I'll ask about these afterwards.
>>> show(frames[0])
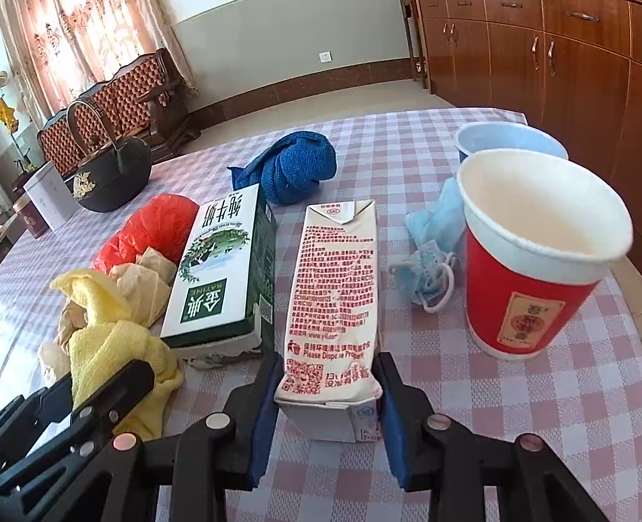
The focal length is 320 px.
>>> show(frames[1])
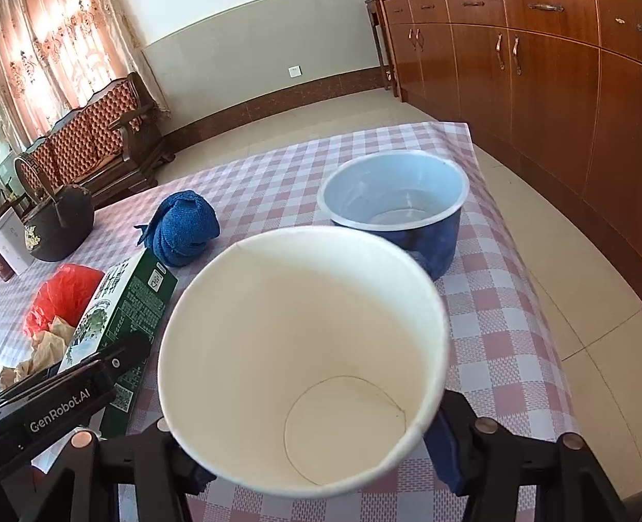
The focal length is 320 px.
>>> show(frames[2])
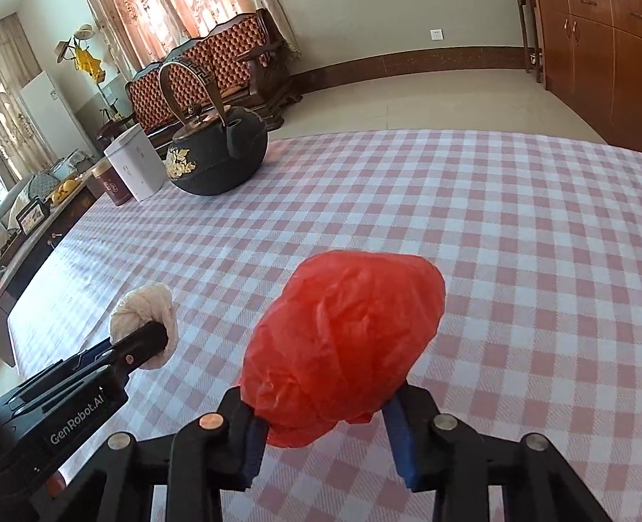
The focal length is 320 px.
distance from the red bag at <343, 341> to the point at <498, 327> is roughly 12.7cm
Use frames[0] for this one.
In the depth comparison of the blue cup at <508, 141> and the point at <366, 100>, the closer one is the blue cup at <508, 141>.
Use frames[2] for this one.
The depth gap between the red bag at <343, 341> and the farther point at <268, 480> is 6.1cm.
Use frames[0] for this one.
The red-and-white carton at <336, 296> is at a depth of 12.1cm.
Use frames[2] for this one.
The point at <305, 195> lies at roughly 32.6cm from the camera.
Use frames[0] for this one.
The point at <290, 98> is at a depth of 233.8cm.
